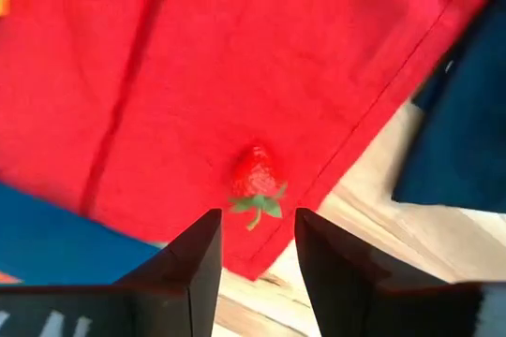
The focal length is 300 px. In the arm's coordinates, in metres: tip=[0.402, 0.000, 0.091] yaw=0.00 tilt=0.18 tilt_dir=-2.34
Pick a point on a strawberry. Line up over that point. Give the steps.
Strawberry: at (255, 177)
Going straight down, the gripper lands at: (268, 130)
Error right in the image: about -0.006 m
Error up in the image: about -0.022 m
Image right, in the arm's axes = (cos(yaw), sin(yaw)) = (cos(0.00), sin(0.00)) = (1.000, 0.000)
Image up, in the arm's axes = (-sin(yaw), cos(yaw)) = (0.000, 1.000)
Move = error right * image right + error up * image up = -0.006 * (1.000, 0.000) + (-0.022) * (0.000, 1.000) = (-0.006, -0.022) m
Target = tip + move = (0.402, 0.000) + (-0.006, -0.022) = (0.396, -0.022) m
Length of the move = sqrt((-0.006)^2 + (-0.022)^2) = 0.023 m
Already lined up (within 0.02 m)? 0.023 >= 0.02, so no
